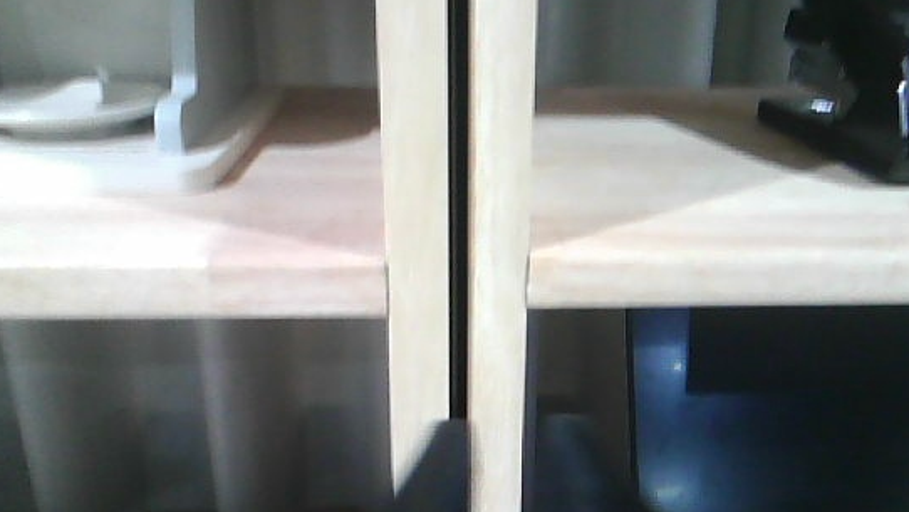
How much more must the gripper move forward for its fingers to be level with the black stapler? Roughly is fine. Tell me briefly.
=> 216 millimeters or so.
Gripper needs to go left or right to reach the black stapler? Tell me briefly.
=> Going by the photo, right.
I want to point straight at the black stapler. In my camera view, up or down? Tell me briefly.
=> Go up.
